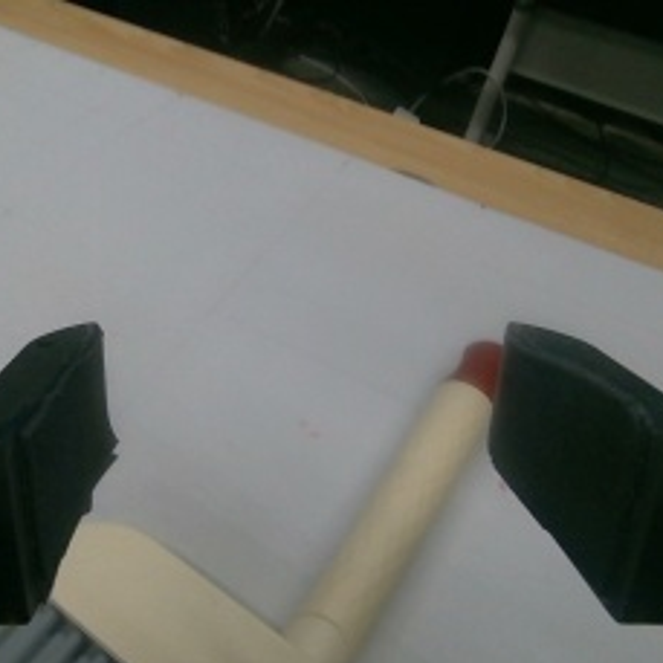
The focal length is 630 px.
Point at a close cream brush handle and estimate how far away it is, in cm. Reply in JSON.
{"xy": [334, 618], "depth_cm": 18.1}
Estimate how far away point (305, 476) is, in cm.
22.7
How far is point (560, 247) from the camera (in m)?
0.328
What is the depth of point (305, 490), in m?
0.223
